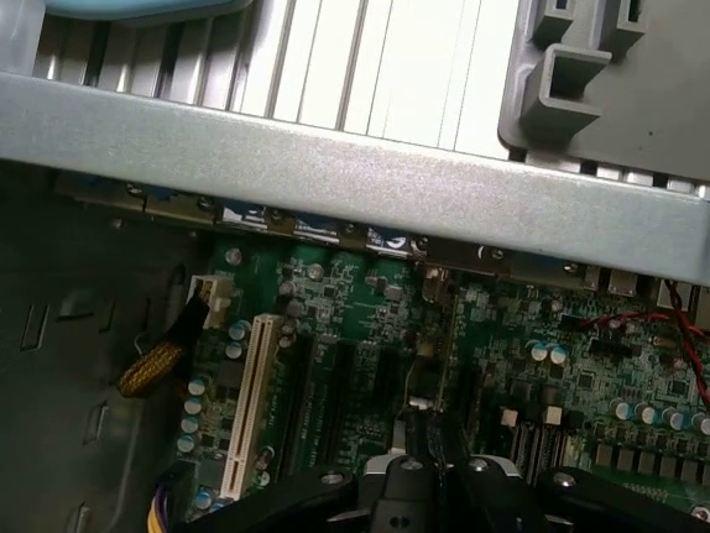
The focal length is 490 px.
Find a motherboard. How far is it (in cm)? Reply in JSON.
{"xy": [325, 341], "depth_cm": 24.1}
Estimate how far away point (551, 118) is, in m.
0.234
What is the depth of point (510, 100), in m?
0.255
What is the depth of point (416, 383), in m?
0.237
